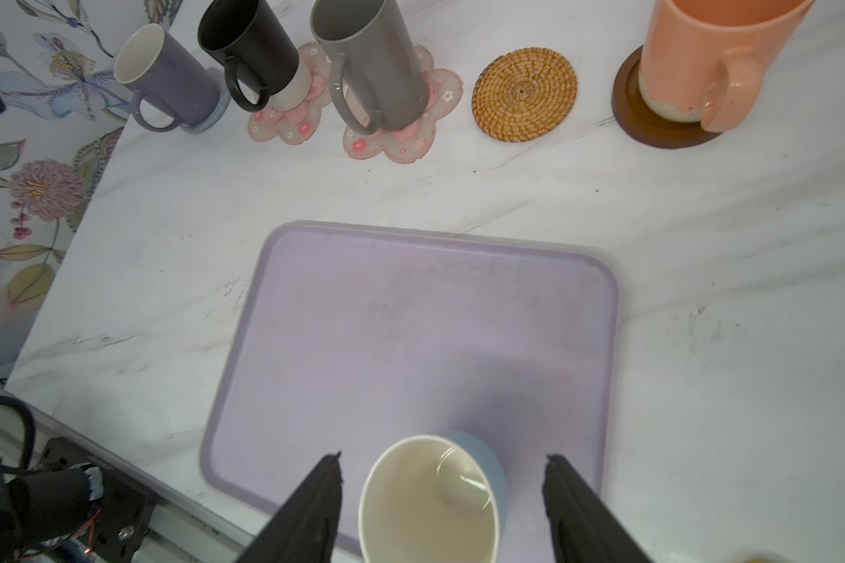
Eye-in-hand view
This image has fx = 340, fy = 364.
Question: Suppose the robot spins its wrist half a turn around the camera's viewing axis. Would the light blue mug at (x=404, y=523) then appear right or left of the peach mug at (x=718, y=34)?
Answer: right

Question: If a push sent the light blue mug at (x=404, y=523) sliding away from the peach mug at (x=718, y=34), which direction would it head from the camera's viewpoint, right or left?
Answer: left

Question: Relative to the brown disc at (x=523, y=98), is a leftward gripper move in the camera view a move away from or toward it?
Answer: away from

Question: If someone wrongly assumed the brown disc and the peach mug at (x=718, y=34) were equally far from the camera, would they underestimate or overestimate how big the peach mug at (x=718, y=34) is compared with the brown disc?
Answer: overestimate

